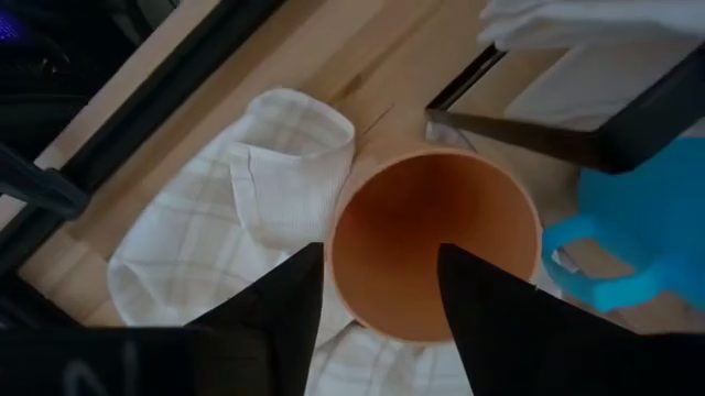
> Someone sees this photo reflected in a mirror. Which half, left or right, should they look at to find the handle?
left
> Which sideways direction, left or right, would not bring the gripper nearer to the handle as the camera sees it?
left
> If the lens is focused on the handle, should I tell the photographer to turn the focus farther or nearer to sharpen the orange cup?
farther
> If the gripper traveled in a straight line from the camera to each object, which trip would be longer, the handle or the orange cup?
the orange cup
